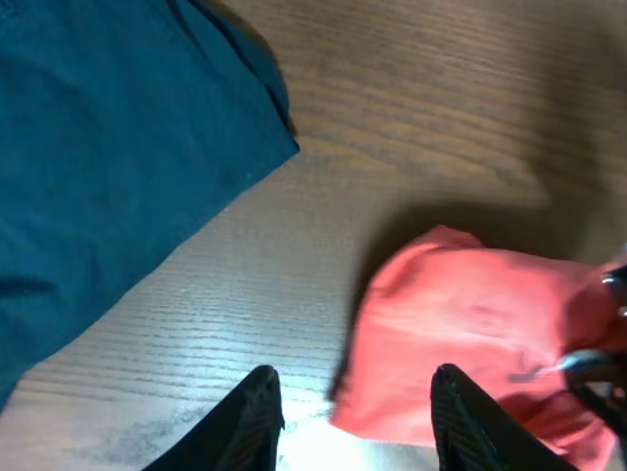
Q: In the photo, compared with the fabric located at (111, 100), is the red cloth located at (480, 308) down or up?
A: down
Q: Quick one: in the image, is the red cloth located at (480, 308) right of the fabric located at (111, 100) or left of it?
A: right
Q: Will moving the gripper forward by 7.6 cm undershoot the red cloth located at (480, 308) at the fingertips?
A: Yes.
